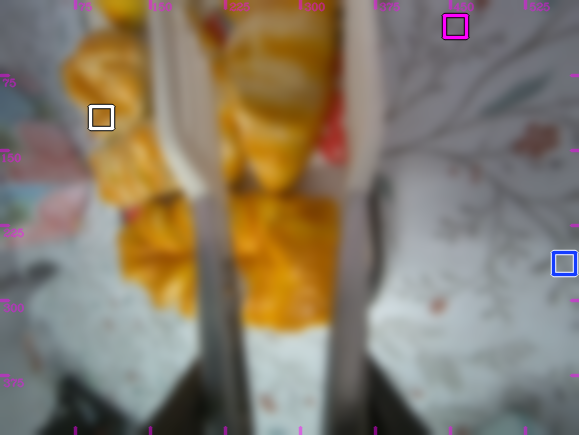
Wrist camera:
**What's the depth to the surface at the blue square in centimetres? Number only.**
12.0

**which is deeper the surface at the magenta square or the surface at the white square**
surface at the white square

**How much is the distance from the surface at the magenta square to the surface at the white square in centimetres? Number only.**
25.3

